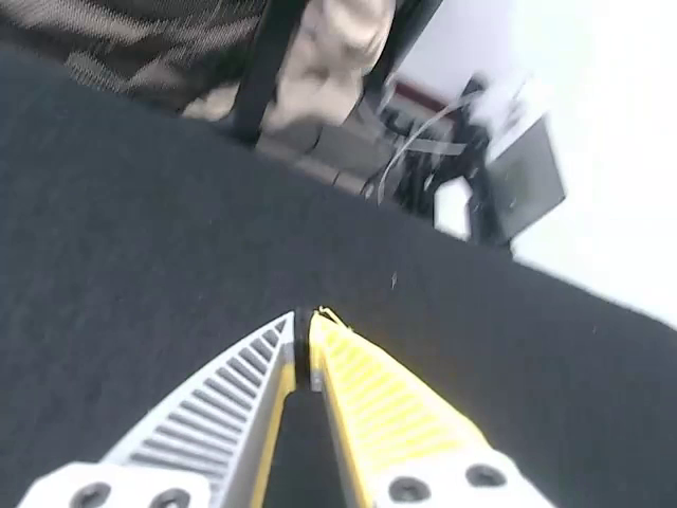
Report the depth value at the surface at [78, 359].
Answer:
Around 5.4in.
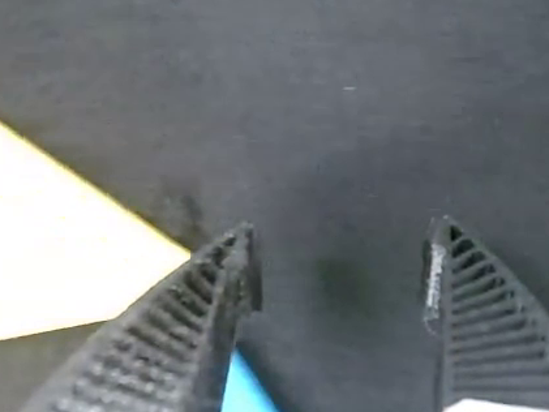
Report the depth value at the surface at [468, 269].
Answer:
Around 4.3in.
